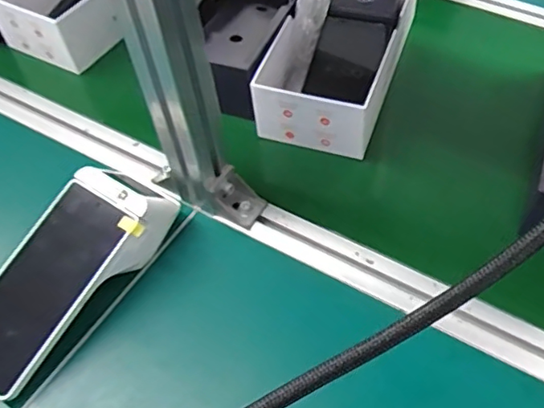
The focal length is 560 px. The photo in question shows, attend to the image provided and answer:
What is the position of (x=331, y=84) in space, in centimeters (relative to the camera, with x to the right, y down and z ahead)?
(6.6, -13.1, 61.3)

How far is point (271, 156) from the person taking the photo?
2.064ft

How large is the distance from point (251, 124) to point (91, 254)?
0.222m

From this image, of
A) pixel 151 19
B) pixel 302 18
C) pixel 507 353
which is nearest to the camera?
pixel 151 19

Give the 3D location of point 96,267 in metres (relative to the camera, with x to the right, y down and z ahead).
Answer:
(-0.139, 0.050, 0.460)

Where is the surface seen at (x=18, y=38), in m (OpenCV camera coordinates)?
(-0.309, -0.204, 0.718)

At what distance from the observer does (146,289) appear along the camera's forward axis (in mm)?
506

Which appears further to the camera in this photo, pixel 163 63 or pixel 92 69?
pixel 92 69

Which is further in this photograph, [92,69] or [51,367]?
[92,69]

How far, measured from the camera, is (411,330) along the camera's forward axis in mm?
140

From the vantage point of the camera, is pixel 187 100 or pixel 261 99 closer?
pixel 187 100

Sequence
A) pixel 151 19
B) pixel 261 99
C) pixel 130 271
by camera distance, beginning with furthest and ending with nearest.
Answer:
1. pixel 261 99
2. pixel 130 271
3. pixel 151 19

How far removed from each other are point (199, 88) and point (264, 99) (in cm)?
10.5

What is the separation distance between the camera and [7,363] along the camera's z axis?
444mm

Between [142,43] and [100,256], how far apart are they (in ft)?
0.566

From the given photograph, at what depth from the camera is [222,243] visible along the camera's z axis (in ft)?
1.710

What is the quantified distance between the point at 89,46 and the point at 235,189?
0.322 metres

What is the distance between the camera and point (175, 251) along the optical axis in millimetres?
526

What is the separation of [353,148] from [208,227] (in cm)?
16.7

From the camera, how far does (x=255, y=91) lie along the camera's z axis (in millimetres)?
545

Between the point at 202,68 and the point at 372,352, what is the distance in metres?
0.350

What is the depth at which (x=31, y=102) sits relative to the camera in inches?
25.48

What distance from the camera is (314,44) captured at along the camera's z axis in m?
0.645
